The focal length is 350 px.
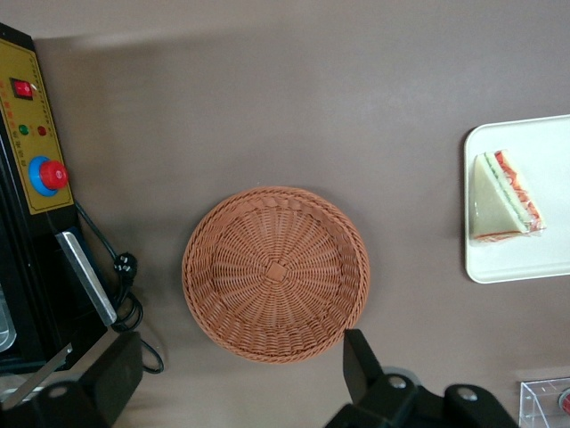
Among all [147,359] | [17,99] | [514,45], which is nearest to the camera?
[17,99]

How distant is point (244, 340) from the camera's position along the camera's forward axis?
0.585 metres

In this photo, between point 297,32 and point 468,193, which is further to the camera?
point 468,193

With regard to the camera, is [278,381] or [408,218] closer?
[408,218]

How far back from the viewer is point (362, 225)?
0.578m

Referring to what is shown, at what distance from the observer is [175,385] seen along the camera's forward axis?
2.106 feet

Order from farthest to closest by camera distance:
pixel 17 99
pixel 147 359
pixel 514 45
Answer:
pixel 147 359 → pixel 514 45 → pixel 17 99

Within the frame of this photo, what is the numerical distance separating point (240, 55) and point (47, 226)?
1.236 feet

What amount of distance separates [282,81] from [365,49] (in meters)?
0.134

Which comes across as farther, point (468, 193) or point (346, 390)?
point (346, 390)

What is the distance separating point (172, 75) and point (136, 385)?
50.4 centimetres

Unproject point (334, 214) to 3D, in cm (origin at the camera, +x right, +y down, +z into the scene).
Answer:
(7.0, -0.6, 51.7)

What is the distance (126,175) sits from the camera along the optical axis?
1.850 feet

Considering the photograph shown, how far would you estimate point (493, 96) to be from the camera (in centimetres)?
53.4

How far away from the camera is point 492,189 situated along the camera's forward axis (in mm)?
520

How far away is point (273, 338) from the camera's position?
59.4 centimetres

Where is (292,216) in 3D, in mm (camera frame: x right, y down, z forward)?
(8, -4, 559)

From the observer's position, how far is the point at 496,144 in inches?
21.55

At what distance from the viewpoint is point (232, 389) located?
0.643m

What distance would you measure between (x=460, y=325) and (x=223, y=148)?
0.513 metres

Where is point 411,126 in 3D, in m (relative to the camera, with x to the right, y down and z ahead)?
(0.195, -0.146, 0.544)

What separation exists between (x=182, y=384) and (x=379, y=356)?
1.214 ft

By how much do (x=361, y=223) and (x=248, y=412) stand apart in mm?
417
